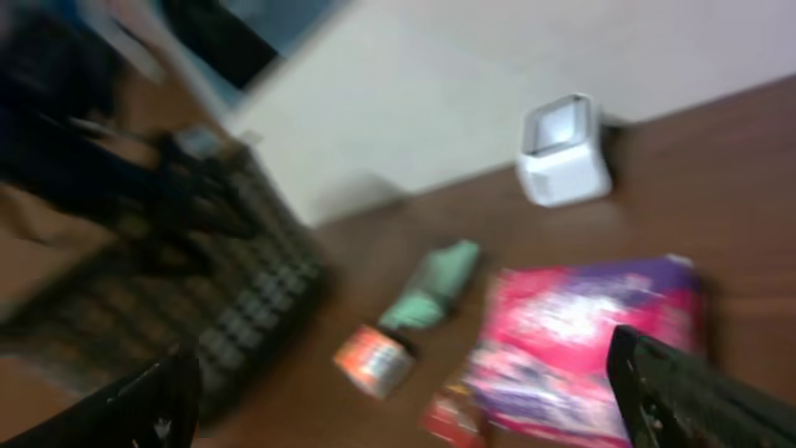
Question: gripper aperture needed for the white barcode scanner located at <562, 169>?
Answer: Best guess: 9.3 centimeters.

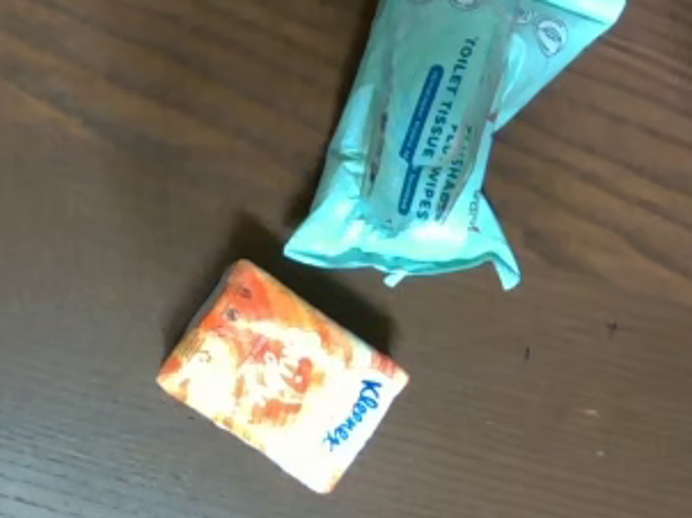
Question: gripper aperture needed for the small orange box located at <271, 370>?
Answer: Best guess: 5.1 centimeters.

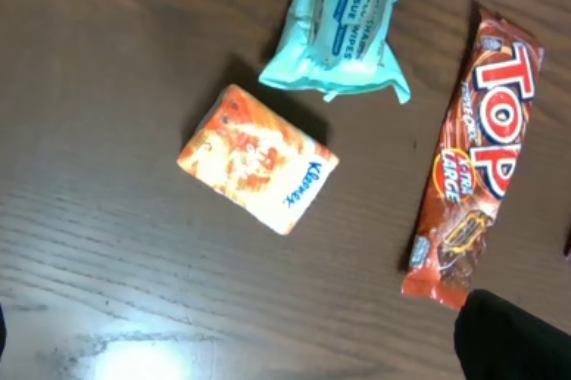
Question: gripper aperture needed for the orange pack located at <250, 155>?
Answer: Best guess: 5.1 centimeters.

